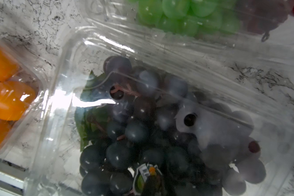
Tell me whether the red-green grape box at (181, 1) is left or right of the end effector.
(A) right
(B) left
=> (A)
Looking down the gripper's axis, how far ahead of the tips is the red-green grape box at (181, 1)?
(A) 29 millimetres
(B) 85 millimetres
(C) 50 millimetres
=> (C)
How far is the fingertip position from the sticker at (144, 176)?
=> 13 millimetres
